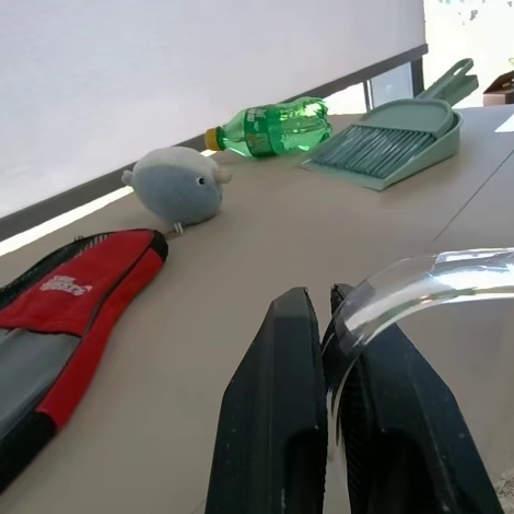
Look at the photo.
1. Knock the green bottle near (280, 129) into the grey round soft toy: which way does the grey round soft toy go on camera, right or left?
left
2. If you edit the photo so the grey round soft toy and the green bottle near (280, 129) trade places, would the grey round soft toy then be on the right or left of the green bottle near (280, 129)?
right
